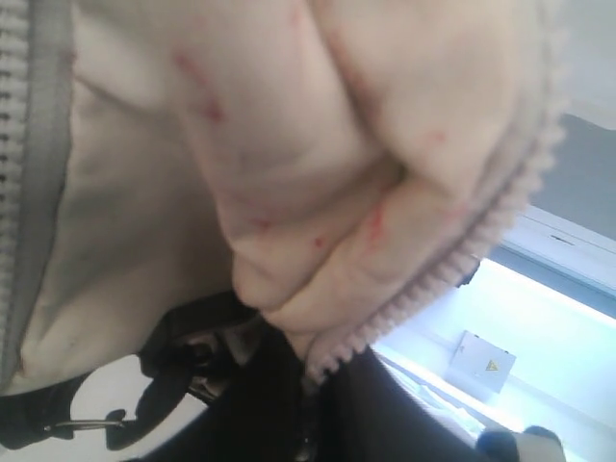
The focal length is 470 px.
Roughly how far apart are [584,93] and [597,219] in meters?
1.586

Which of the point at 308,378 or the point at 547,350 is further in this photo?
the point at 547,350

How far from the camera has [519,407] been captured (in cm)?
361.0

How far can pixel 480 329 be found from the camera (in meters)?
3.718

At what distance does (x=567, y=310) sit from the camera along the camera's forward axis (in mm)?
3607

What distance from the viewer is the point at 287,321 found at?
0.099m

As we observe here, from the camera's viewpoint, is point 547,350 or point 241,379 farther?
point 547,350

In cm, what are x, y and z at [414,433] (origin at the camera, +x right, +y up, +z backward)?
(1.5, -3.2, -6.7)

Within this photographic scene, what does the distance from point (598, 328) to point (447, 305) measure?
3.554 feet

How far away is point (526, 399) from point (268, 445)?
13.640 ft

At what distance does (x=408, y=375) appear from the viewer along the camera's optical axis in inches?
146.71

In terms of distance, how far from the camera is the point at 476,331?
3.722 meters

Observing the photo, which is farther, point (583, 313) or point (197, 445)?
point (583, 313)

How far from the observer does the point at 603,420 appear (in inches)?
137.93

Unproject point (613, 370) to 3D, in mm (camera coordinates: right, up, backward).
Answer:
(2260, -1182, -3522)

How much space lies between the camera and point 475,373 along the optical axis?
145.64 inches

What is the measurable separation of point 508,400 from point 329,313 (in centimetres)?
410.6
